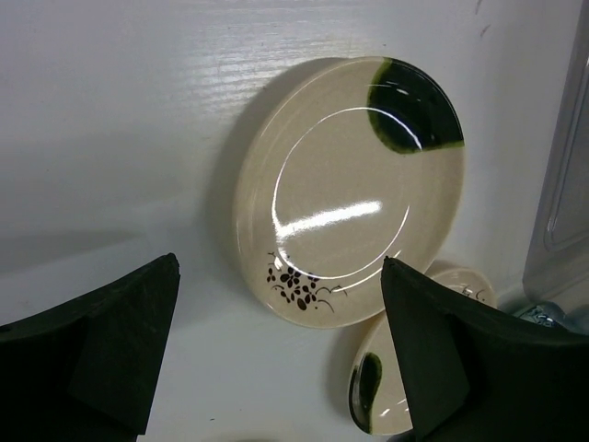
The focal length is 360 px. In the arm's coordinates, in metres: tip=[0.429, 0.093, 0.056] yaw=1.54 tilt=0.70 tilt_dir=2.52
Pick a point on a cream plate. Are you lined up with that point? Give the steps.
Cream plate: at (351, 181)
Going straight down, the gripper lands at: (249, 236)
Offset right in the picture: about 0.062 m
Offset up in the picture: about 0.022 m
Picture right, in the arm's axes = (cos(yaw), sin(yaw)) = (cos(1.54), sin(1.54)) = (0.031, 1.000)
Picture up, in the arm's axes = (-sin(yaw), cos(yaw)) = (-1.000, 0.031)
Move = offset right * picture right + offset up * picture up = 0.062 * (0.031, 1.000) + 0.022 * (-1.000, 0.031) = (-0.020, 0.063) m
New position = tip + move = (0.429, 0.093) + (-0.020, 0.063) = (0.409, 0.156) m
Length of the move = sqrt((-0.020)^2 + 0.063^2) = 0.066 m
Lined up (within 0.02 m)? 0.066 >= 0.02, so no
